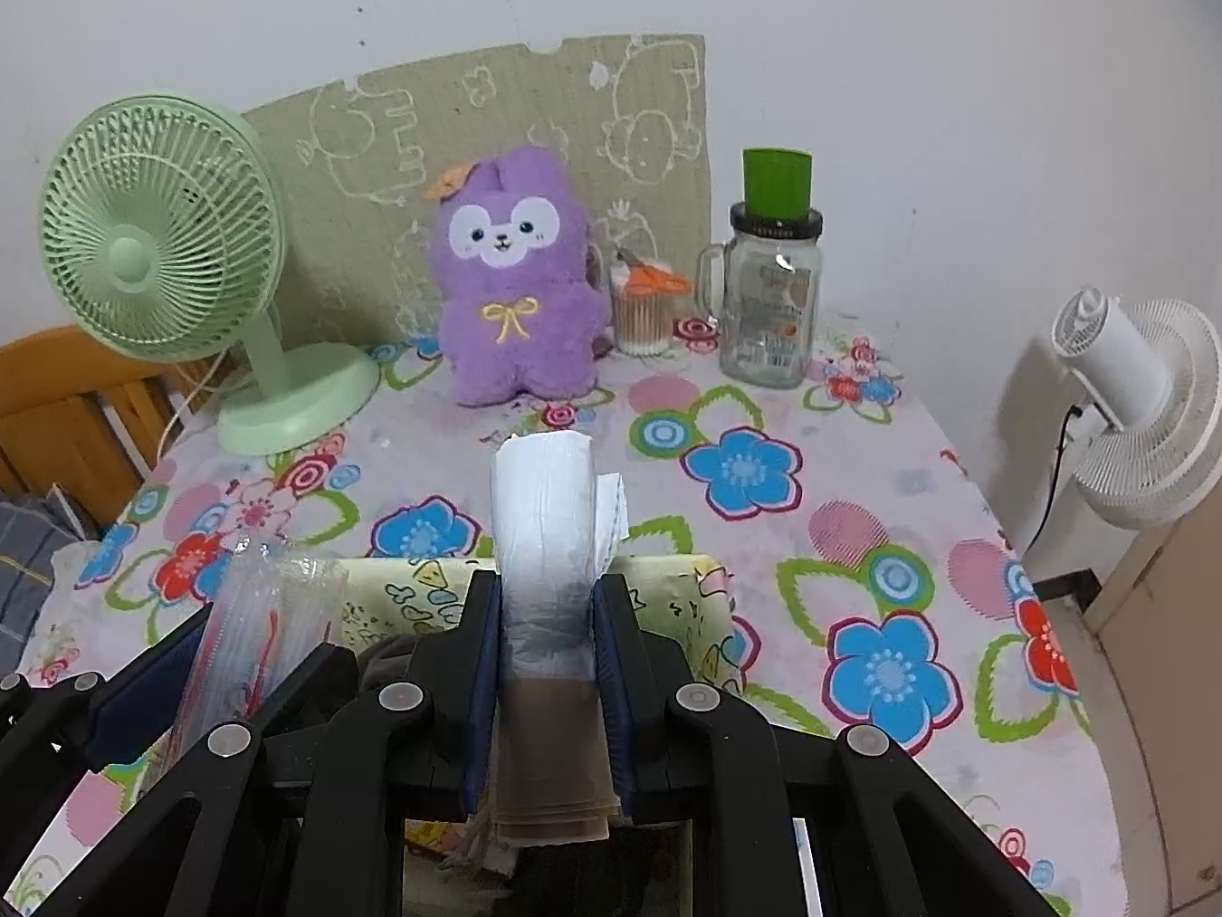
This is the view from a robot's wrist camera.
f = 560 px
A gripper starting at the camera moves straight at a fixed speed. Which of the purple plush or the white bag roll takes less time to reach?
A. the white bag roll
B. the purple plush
A. the white bag roll
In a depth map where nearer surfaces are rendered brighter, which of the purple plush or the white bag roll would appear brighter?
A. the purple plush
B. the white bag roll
B. the white bag roll
